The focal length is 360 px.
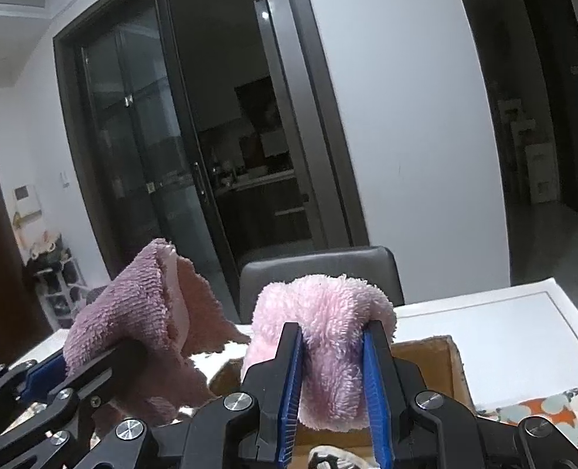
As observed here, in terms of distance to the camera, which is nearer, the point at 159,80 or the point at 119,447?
the point at 119,447

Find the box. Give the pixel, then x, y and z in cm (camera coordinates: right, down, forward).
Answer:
(434, 375), at (13.6, 13.5, 30.6)

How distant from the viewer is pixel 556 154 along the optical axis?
2.688m

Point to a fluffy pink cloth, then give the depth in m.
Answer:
[325,343], 0.107 m

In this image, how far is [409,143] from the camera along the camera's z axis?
131.8 cm

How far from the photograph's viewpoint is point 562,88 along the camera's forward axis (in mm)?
2230

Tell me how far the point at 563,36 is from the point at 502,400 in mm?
2970

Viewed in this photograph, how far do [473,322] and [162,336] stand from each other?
0.529 m

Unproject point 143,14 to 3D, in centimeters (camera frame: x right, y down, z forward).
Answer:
(-82.5, -118.4, 159.1)

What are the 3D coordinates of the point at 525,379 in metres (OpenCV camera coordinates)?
(0.301, 0.190, 0.367)

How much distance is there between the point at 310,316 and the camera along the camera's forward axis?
0.110 meters

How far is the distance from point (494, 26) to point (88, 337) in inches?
157.04

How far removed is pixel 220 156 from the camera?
3990 mm

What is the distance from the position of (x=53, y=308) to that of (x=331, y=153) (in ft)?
6.684

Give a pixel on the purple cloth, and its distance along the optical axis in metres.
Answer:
(138, 319), 0.149 metres

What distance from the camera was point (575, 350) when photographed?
366 millimetres

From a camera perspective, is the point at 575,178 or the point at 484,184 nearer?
the point at 484,184

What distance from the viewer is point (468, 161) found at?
4.160ft

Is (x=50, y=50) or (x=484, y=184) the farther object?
(x=50, y=50)

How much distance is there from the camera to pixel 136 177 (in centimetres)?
190.1
